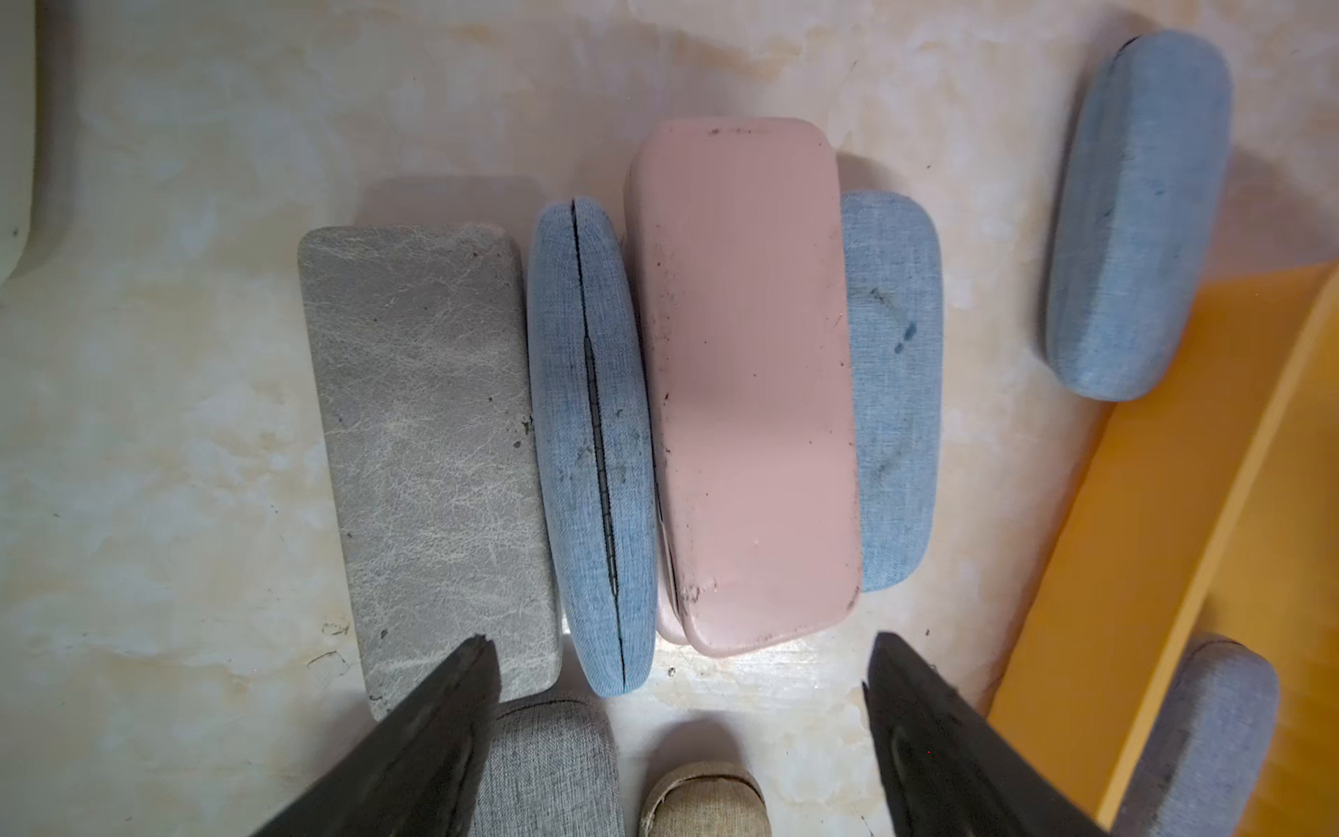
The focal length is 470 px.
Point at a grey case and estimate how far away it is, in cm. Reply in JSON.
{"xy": [411, 294], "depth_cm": 14.7}
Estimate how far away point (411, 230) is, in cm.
14.7
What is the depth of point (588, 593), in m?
0.144
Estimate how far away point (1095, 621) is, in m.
0.211
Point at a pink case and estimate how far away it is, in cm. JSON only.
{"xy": [732, 201], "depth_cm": 13.9}
